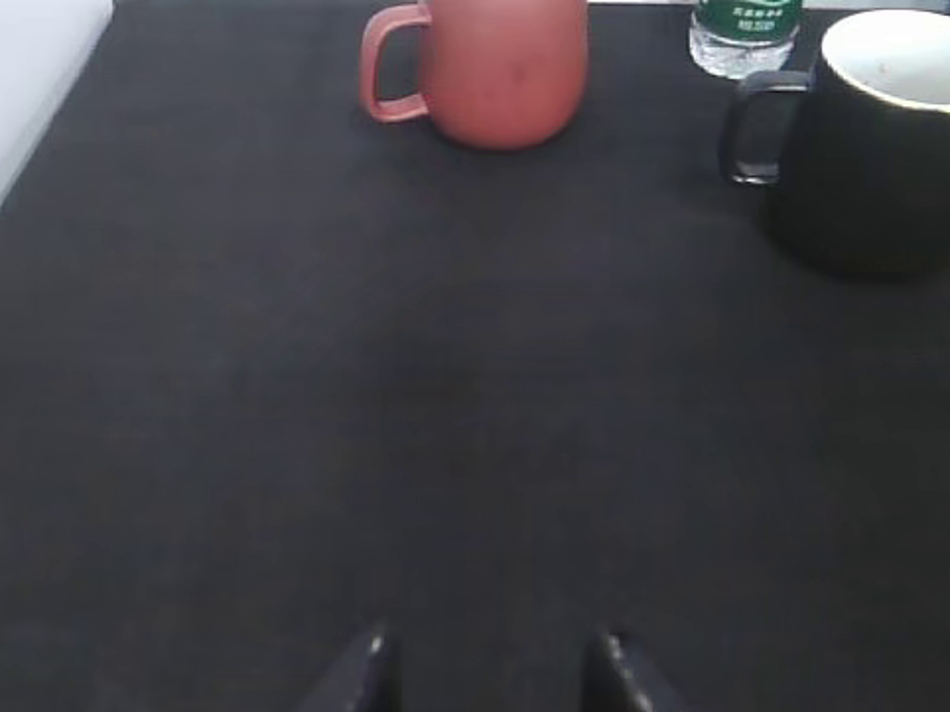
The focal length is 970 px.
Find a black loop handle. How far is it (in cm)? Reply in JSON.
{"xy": [744, 172], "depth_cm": 45.9}
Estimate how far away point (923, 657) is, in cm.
31.5
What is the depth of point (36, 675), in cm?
31.3
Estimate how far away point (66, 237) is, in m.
0.463
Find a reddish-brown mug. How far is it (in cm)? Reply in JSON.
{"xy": [501, 77], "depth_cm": 47.6}
